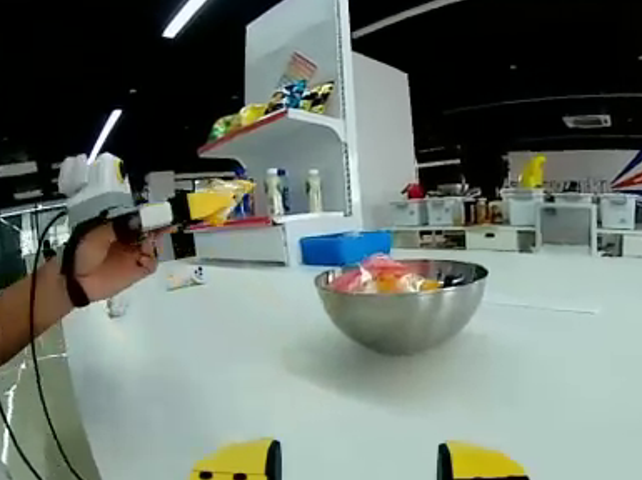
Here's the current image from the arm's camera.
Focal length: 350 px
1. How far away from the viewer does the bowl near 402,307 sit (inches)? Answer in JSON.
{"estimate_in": 12.0}
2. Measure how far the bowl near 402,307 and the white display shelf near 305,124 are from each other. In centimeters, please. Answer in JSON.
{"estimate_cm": 106.3}
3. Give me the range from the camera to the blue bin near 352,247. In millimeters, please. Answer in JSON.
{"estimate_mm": 1086}
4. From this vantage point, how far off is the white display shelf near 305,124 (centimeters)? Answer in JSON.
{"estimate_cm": 124.1}
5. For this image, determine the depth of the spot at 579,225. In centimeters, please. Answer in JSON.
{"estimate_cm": 185.1}
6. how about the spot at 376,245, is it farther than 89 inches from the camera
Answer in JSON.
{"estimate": false}
